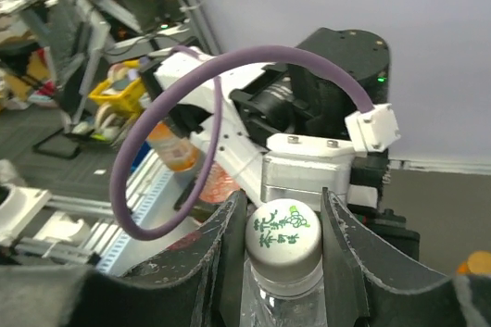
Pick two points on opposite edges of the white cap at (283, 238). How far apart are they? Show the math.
Real size ≈ 3.7 cm
Edges: (283, 199), (283, 295)
Size in pixels = 295 - 199 = 96 px
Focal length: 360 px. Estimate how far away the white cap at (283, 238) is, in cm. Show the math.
Depth = focal length · real size / size in pixels = 360 · 3.7 / 96 = 13.9 cm
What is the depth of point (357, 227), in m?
0.105
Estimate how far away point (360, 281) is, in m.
0.072
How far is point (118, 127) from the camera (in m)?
2.447
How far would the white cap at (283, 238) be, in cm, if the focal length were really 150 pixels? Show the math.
Depth = focal length · real size / size in pixels = 150 · 3.7 / 96 = 5.8 cm
